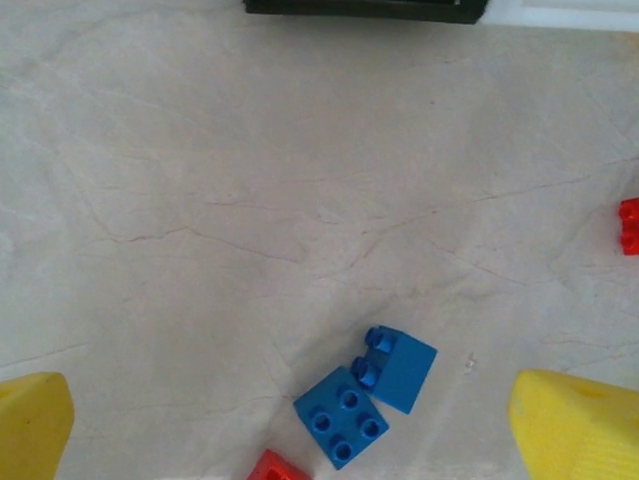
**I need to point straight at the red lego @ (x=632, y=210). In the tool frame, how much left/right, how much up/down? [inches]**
right 7.5 inches and down 0.9 inches

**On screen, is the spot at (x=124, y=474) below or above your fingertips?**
below

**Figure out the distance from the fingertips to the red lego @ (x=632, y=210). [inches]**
9.7 inches

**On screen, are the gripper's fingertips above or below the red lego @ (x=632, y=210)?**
below

